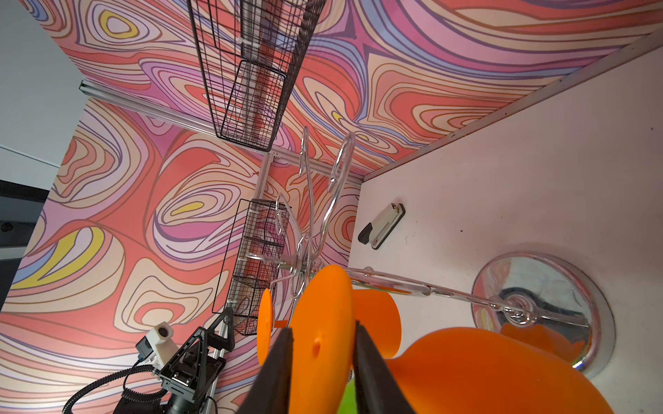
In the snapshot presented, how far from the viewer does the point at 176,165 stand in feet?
2.541

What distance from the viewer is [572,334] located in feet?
0.828

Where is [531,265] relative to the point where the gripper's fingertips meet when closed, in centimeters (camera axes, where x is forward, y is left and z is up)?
(21.0, -28.3, -2.2)

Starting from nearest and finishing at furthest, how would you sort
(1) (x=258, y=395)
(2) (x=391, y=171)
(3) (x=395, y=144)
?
(1) (x=258, y=395) < (3) (x=395, y=144) < (2) (x=391, y=171)

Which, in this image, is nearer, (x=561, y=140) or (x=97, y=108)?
(x=561, y=140)

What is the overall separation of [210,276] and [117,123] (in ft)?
1.792

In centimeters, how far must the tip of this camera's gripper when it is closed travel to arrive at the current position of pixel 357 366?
2.5

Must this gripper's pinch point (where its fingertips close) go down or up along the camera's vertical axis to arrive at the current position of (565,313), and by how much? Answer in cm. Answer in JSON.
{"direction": "down", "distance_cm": 6.2}

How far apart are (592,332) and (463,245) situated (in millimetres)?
193

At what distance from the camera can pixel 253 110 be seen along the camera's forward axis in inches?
24.94

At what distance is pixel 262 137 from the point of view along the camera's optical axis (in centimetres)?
80.4

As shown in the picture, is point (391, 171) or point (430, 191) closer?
point (430, 191)

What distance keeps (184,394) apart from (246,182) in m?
0.600

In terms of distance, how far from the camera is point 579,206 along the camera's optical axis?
11.26 inches

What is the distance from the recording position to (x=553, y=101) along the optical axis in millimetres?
341

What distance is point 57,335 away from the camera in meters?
0.638

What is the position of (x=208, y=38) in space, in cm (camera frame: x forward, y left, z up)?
(46.7, 22.1, 31.7)

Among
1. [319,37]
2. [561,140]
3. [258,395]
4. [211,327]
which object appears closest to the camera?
[258,395]

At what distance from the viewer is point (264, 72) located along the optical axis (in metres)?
0.514

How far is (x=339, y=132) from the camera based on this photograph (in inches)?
26.69

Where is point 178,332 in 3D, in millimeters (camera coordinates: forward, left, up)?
(722, 435, -368)

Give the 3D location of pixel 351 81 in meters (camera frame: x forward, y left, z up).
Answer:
(0.480, -0.069, 0.244)

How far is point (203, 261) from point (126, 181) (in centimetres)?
33.0

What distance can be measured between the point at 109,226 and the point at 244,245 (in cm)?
39.5

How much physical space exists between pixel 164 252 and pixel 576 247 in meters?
0.923

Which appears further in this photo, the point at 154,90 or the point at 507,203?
the point at 154,90

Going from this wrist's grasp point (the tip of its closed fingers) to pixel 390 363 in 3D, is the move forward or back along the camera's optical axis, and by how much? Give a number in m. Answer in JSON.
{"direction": "forward", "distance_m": 0.054}
